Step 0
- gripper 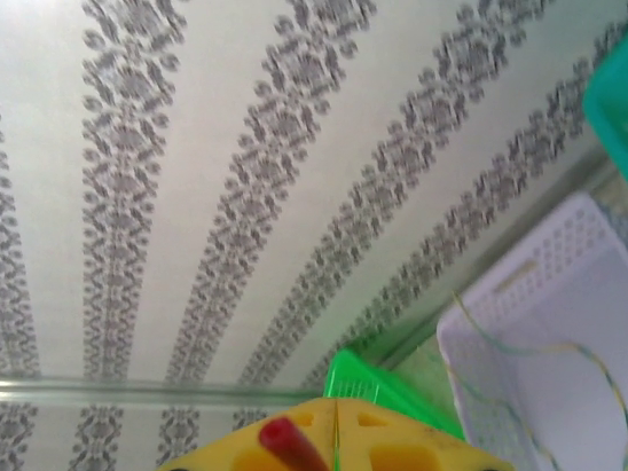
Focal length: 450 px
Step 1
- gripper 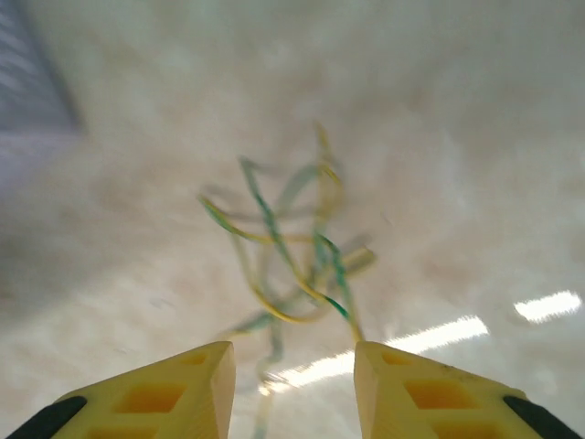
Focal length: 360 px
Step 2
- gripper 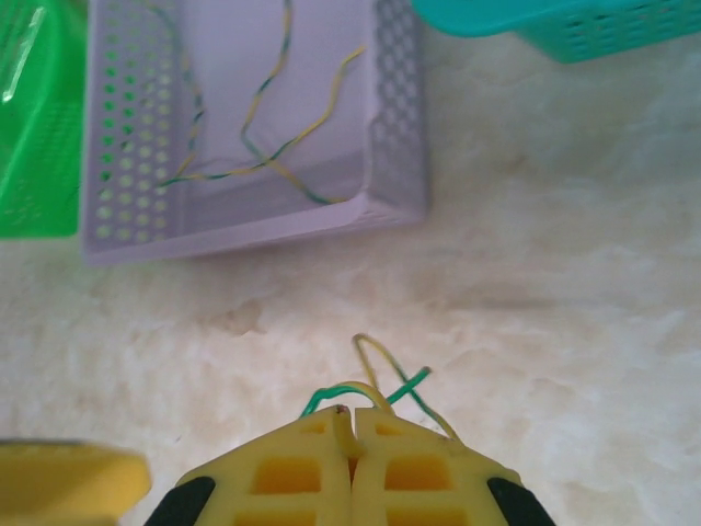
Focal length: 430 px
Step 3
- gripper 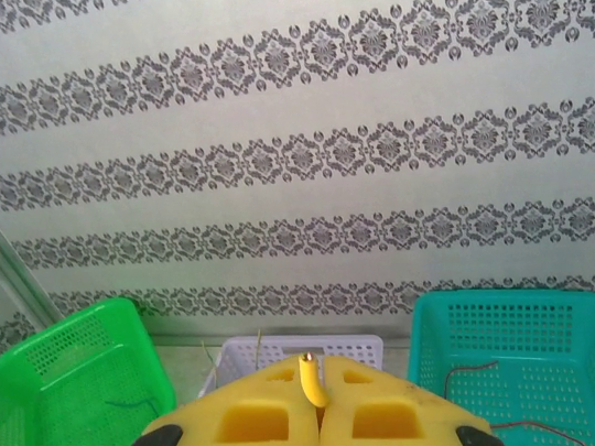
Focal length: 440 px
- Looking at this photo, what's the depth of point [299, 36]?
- 510 millimeters.
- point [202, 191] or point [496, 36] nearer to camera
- Point [496, 36].
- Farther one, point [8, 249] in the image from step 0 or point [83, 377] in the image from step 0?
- Point [83, 377] in the image from step 0.
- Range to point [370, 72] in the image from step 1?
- 171 millimeters.
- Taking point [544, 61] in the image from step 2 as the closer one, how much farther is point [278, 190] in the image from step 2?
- 92 millimeters.
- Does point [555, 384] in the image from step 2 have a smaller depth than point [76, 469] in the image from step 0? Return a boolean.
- True
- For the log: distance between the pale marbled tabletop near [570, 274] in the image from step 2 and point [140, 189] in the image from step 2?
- 324 millimeters.
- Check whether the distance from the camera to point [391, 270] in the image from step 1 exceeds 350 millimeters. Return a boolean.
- False
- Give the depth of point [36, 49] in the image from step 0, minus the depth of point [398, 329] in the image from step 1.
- 174 millimeters.
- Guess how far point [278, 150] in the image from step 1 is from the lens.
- 192 millimeters.
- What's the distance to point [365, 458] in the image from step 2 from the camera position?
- 69 millimeters.
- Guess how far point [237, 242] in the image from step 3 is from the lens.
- 717 millimeters.
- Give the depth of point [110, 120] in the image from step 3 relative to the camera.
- 640 millimeters.
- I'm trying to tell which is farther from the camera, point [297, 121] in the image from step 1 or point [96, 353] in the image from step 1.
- Point [96, 353] in the image from step 1.
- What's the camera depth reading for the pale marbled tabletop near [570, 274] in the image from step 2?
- 215 millimeters.
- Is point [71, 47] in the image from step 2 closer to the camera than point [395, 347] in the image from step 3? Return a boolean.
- True
